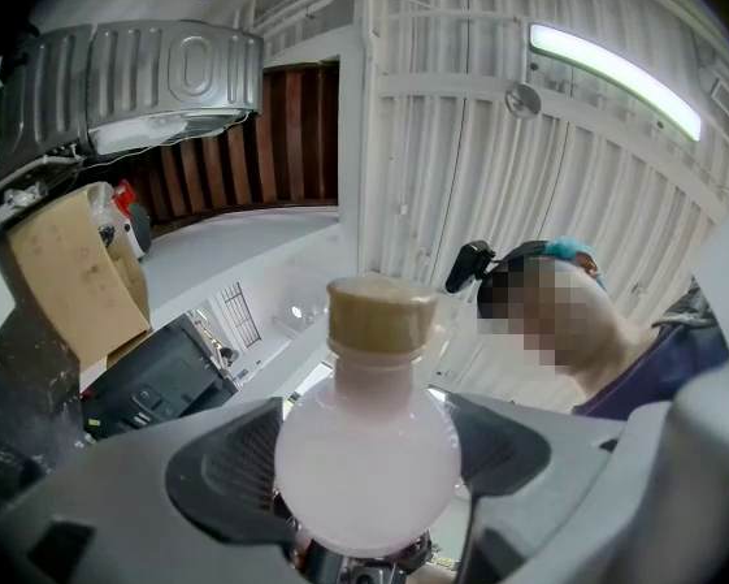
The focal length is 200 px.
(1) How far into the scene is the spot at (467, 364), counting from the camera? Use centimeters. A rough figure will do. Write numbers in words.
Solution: Two hundred four centimetres.
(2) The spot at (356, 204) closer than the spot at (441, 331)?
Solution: Yep.
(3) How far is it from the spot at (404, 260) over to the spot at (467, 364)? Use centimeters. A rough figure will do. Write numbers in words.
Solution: One hundred forty-two centimetres.
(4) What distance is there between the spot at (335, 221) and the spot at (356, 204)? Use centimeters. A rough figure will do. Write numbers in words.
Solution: Twenty-nine centimetres.
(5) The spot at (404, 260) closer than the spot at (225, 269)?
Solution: Nope.
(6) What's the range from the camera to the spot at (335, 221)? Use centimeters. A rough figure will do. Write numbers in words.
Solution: One hundred seventy-six centimetres.
